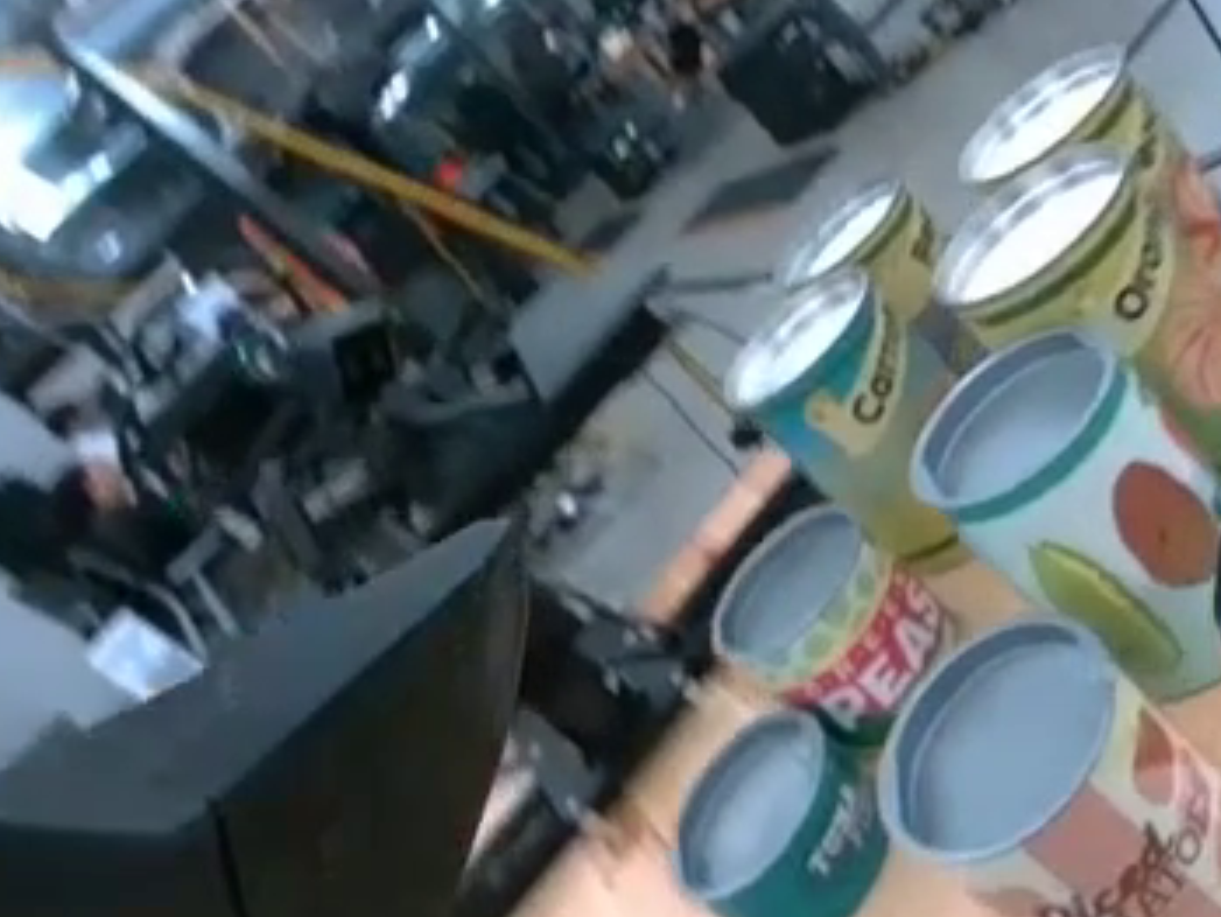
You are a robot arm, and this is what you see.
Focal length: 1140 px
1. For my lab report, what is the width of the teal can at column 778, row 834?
6.0 cm
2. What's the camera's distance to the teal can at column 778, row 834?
32.9 cm
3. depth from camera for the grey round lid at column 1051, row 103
40.0 cm
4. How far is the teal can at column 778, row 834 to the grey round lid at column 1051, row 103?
25.8 cm
